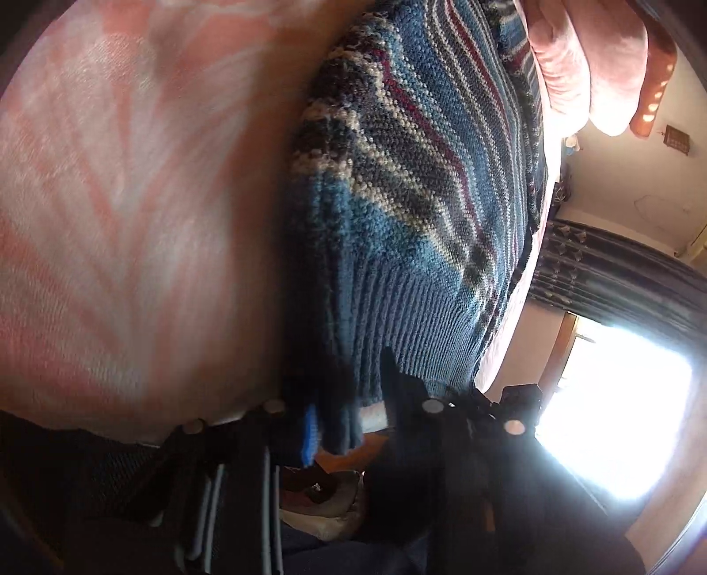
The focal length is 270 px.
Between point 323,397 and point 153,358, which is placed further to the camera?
point 323,397

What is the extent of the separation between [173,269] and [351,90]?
83 mm

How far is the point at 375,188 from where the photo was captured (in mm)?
112

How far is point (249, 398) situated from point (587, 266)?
3.135 metres

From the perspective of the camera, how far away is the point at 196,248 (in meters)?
0.064

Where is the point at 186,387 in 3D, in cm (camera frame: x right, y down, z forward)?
(-5.6, 3.2, 7.3)

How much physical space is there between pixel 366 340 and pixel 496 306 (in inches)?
12.05

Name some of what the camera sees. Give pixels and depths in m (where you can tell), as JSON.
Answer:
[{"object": "bright window", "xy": [619, 412]}, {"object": "pink blanket", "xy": [124, 186]}, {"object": "striped knit sweater", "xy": [424, 186], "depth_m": 0.136}]

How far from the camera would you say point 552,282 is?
2207mm

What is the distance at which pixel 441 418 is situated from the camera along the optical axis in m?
0.071

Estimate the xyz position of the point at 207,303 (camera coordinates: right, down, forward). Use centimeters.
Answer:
(-4.5, 0.4, 7.2)

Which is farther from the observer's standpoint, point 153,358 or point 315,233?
point 315,233

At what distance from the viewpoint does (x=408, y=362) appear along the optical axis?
18.8cm

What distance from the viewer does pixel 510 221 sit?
309mm

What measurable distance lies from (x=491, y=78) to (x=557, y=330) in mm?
2780

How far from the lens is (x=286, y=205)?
3.39 inches

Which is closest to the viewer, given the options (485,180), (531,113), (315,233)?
(315,233)

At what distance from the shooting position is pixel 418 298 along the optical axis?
0.170 m
